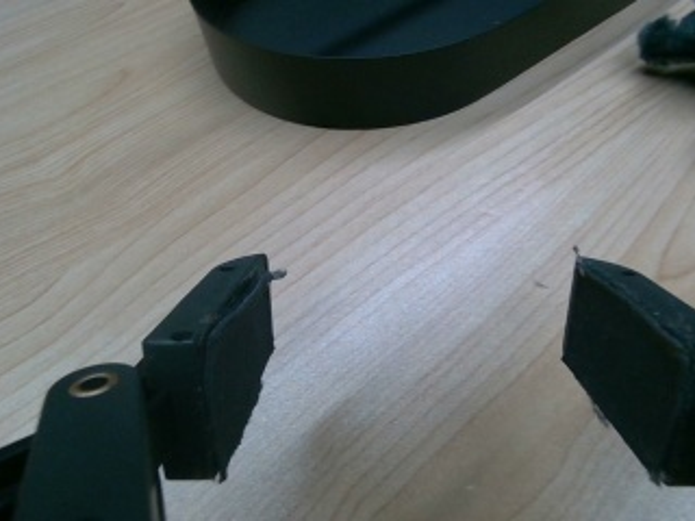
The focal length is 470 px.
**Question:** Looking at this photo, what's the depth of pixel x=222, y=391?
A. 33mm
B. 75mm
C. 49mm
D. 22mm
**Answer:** B

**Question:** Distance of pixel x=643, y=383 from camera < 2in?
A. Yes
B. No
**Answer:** B

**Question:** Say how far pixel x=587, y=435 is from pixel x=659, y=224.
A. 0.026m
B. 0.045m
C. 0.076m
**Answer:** C

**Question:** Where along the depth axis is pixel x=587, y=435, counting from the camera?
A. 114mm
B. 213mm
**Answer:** A

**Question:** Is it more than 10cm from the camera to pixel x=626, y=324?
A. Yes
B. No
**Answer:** B

